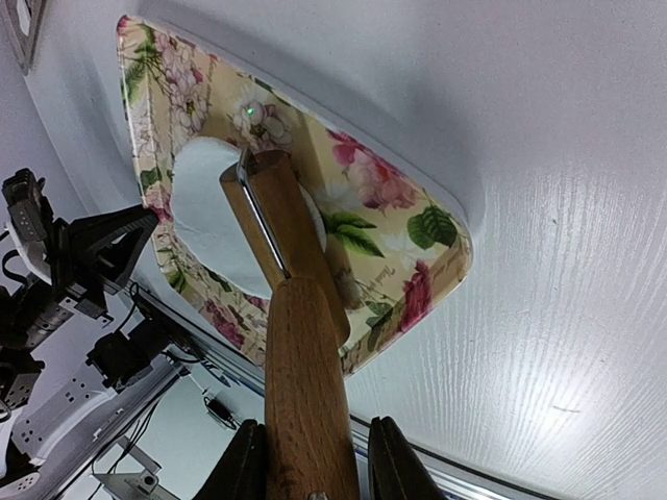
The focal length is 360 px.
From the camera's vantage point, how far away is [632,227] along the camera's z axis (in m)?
0.08

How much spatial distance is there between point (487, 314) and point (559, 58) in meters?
0.10

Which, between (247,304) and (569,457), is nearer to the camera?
(569,457)

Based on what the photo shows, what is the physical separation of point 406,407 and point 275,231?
0.18 meters

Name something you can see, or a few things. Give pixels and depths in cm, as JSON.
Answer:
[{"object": "wooden roller", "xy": [302, 245], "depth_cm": 14.3}, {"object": "dough", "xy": [203, 214], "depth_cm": 19.2}]

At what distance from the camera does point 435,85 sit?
0.09 m

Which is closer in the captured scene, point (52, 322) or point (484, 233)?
point (484, 233)

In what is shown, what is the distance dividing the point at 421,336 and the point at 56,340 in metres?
0.76

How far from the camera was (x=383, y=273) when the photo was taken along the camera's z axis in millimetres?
155

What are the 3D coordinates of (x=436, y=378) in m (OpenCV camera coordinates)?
(0.063, 0.074, 0.192)

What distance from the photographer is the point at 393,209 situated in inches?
5.16

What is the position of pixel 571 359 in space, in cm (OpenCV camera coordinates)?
(10.3, 4.6, 12.2)

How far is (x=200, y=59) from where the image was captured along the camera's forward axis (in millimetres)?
139

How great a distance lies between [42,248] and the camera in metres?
0.24

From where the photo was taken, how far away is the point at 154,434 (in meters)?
0.96

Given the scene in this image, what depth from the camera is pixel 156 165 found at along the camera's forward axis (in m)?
0.23

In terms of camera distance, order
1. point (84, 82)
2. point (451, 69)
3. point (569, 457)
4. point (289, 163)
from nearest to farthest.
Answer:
point (451, 69) < point (289, 163) < point (569, 457) < point (84, 82)

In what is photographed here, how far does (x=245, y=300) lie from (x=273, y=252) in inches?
5.72
